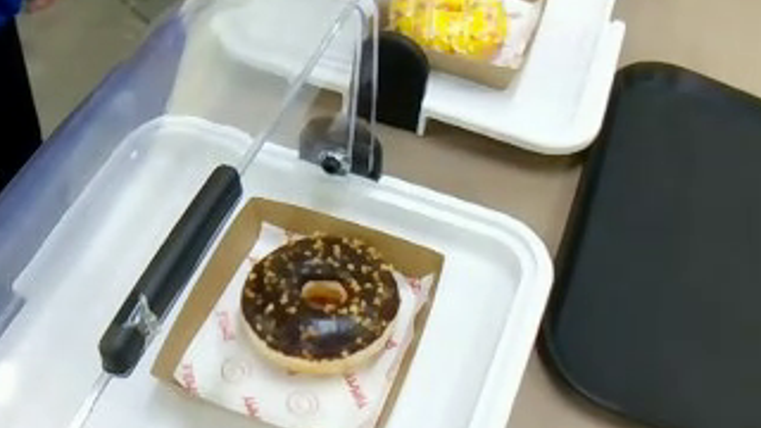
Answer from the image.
[request] Please work out how wide the chocolate donut located at column 322, row 296 is. Answer in inches. Roughly is fine. Write numbers in words.
[reply] four inches
